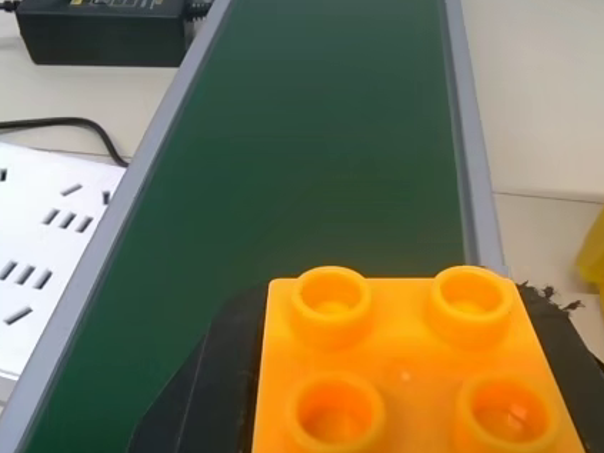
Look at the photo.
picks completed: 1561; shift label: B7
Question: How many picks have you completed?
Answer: I have completed 1561 picks.

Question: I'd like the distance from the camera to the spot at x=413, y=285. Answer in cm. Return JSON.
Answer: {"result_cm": 7.7}

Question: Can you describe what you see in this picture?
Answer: A yellow-orange block with four hollow studs is held between dark gripper fingers above a dark green surface with grey edges, with a white power strip off to the left and a black box-like device at the top left.

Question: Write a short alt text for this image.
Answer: A studded yellow-orange toy block between dark gripper fingers over a green strip with grey rails.

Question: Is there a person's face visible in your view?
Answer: No, there isn't.

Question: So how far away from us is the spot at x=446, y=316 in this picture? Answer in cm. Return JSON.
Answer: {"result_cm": 6.9}

